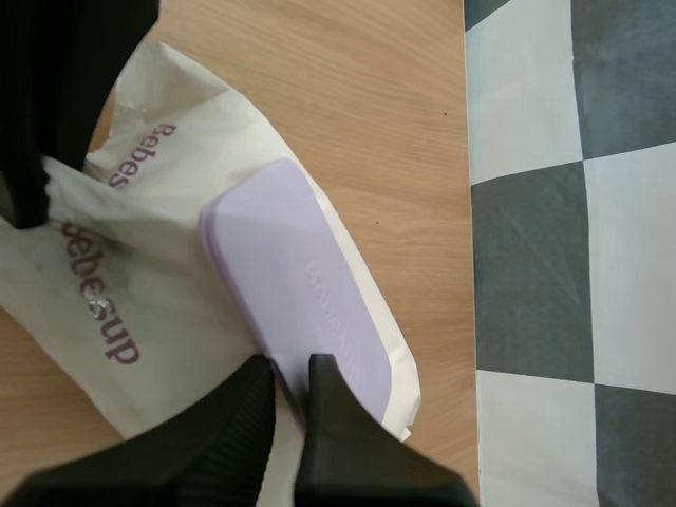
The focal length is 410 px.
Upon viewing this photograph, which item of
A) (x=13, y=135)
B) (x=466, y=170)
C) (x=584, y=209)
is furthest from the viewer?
(x=466, y=170)

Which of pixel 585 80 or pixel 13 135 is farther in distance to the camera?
pixel 585 80

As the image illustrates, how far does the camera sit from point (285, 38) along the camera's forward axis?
24.8 centimetres

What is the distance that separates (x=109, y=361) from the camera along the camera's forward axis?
0.118 metres

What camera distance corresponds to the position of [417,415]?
0.944ft

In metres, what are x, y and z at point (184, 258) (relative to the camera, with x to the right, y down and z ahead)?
(-0.043, 0.000, 0.112)

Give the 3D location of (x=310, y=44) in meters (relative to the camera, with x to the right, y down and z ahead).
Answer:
(-0.019, -0.135, 0.259)

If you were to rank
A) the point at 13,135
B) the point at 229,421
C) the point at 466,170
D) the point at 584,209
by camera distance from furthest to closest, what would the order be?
the point at 466,170, the point at 584,209, the point at 13,135, the point at 229,421

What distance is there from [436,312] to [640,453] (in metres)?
0.147

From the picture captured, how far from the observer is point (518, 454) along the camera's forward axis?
0.302 m

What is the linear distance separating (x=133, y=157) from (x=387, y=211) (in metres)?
0.189

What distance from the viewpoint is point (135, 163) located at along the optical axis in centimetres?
12.2

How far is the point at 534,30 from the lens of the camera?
1.049 feet

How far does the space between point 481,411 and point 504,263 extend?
12.0cm

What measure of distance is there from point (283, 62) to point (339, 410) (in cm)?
22.6

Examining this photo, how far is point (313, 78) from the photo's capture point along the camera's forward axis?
0.258 meters

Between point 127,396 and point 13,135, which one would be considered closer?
point 13,135

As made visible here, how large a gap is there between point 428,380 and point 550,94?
233 mm

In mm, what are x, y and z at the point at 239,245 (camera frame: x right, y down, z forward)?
(-26, -3, 107)

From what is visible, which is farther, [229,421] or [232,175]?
[232,175]

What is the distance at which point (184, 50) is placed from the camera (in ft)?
0.685

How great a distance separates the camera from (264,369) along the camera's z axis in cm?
10.1
